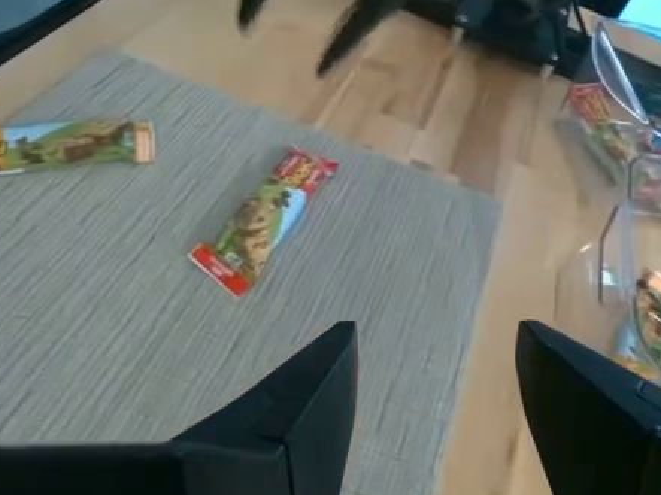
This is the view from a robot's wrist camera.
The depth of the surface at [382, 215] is 0.375 m.
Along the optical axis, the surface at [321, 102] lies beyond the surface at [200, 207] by 0.082 m.
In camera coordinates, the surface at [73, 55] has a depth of 0.427 m.
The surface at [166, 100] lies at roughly 0.413 m from the camera.
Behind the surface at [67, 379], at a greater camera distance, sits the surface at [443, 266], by 0.075 m.
